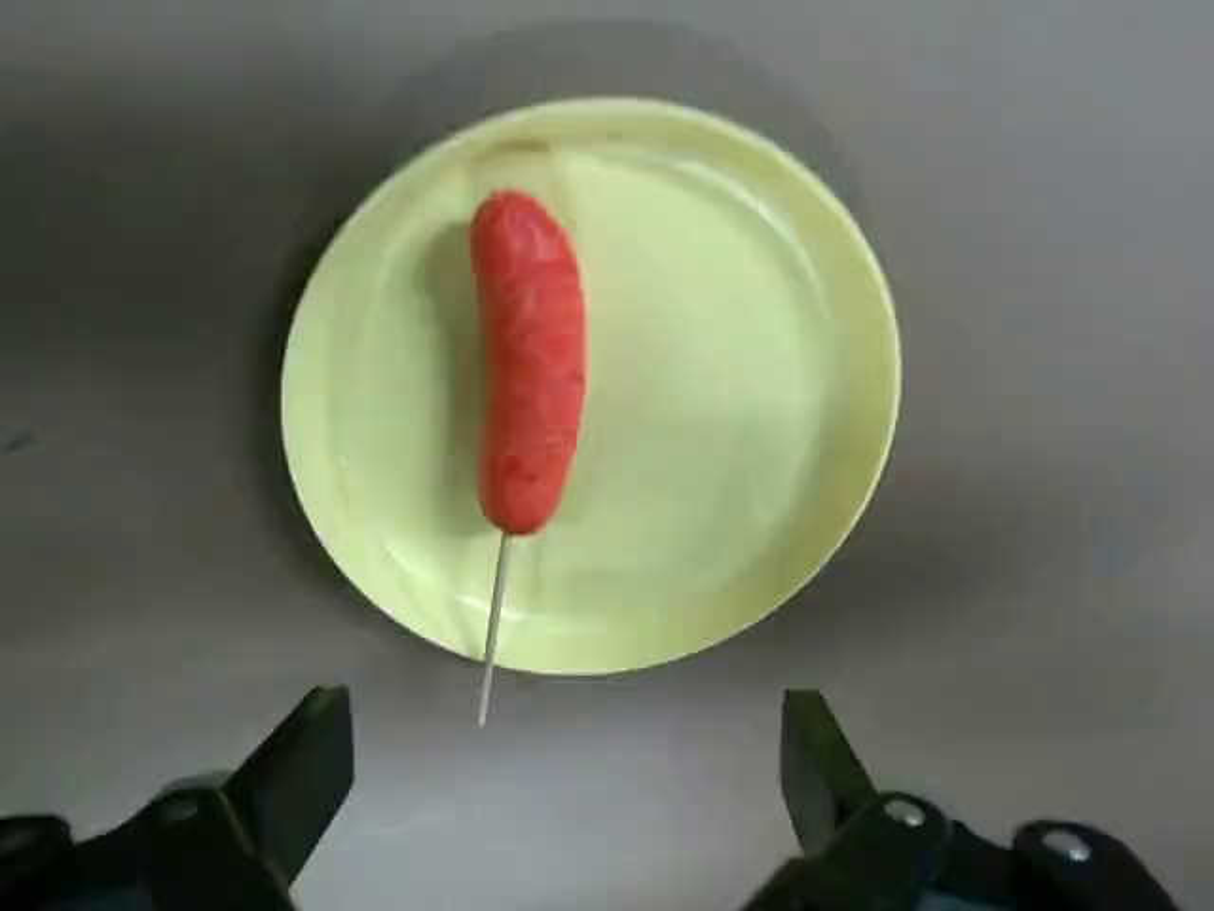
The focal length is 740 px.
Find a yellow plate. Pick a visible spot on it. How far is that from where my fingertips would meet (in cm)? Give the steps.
Where the fingertips would meet: at (571, 705), depth ≈ 15.6 cm
Yellow plate: at (759, 380), depth ≈ 23.6 cm
Ahead = object depth − fingertip depth = 23.6 − 15.6 = 8.0 cm
Right of the fingertips ≈ 5.6 cm
Down from the fingertips ≈ -7.8 cm
Distance = √(ahead² + right² + down²) = √(8.0² + 5.6² + (-7.8)²) = 12.5 cm
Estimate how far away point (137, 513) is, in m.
0.228
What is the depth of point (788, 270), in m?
0.220
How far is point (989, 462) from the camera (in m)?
0.266
